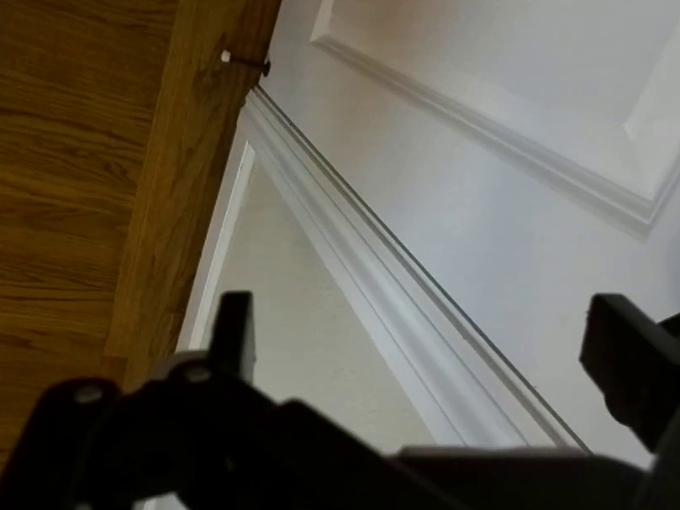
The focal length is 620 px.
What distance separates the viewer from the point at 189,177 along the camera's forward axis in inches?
47.98

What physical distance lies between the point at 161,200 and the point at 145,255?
127 mm

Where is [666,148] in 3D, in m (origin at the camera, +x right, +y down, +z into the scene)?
(0.163, -0.054, 0.321)

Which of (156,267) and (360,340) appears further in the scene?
(156,267)

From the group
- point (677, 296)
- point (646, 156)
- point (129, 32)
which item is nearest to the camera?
point (677, 296)

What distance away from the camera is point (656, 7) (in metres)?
0.343

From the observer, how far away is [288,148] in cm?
87.1

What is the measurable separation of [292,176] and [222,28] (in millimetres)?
440

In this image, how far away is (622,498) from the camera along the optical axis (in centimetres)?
8.8

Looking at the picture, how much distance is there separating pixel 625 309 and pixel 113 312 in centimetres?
128.2

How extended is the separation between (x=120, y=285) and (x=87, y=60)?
0.461m

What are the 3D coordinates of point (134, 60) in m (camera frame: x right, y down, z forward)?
(-0.366, -0.344, 1.081)

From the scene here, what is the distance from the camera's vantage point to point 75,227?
1183 mm

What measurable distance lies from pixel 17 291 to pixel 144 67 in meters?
0.516

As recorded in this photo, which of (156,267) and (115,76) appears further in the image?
(156,267)

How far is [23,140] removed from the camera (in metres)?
1.076

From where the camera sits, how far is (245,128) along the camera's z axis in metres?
1.121

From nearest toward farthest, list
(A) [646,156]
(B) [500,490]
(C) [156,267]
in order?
(B) [500,490] → (A) [646,156] → (C) [156,267]

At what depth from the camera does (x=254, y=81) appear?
1175 mm

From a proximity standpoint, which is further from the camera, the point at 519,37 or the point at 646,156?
the point at 519,37

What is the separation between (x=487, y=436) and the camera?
380 millimetres

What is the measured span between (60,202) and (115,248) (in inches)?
5.58

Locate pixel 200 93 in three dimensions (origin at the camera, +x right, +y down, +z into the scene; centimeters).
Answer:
(-26.3, -30.3, 115.0)
